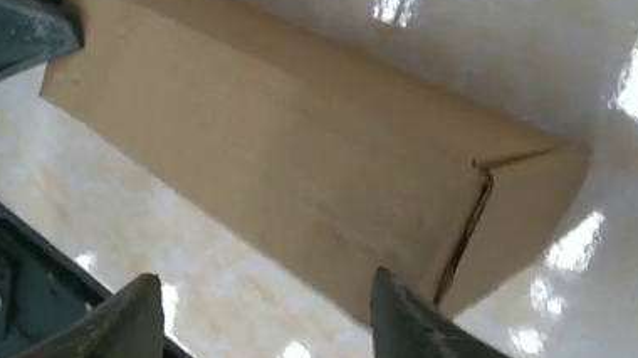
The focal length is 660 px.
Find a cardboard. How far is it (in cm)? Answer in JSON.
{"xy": [350, 168], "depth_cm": 18.2}
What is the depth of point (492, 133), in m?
0.204
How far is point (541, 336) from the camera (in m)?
0.251
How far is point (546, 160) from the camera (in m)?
0.196
